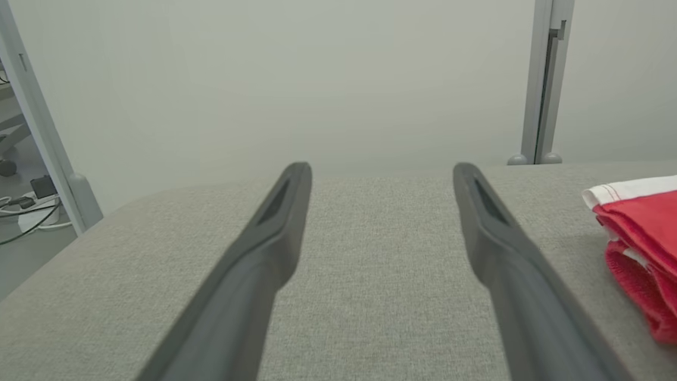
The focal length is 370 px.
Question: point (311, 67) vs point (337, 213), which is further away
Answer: Point (311, 67).

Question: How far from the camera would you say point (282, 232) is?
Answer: About 8.4 cm.

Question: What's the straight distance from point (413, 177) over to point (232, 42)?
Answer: About 46.3 cm.

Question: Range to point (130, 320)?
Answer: About 31.3 cm.

